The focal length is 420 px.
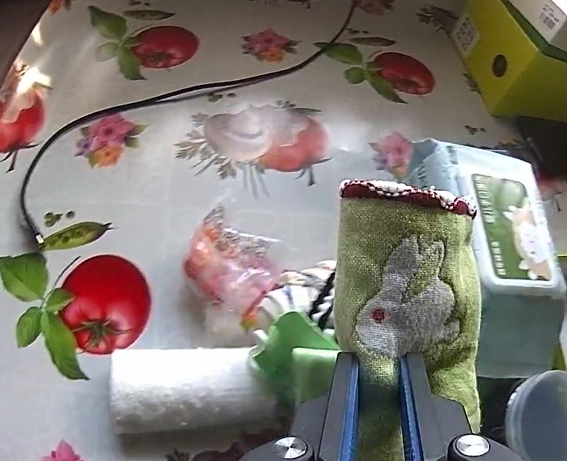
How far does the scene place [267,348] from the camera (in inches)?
8.43

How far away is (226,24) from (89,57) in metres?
0.15

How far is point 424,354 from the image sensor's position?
0.12 m

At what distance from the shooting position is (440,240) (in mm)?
118

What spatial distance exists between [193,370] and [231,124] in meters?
0.20

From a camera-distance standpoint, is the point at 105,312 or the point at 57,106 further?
the point at 57,106

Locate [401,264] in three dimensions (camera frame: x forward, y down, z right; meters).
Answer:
(0.115, 0.010, 0.033)

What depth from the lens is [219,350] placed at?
0.776ft

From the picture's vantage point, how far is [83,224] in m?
0.28

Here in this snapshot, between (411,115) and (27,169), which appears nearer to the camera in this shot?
(27,169)

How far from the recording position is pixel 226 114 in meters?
0.34

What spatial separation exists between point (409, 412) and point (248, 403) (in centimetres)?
15.3

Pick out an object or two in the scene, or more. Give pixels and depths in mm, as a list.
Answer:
- green rabbit-patterned cloth pouch (408, 305): 113 mm

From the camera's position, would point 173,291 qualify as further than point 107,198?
No

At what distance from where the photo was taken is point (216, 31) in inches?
15.62

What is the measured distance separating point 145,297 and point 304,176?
148 mm

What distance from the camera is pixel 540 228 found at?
24.8 centimetres

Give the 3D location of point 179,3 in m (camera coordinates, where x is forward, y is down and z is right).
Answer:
(0.410, -0.251, -0.128)
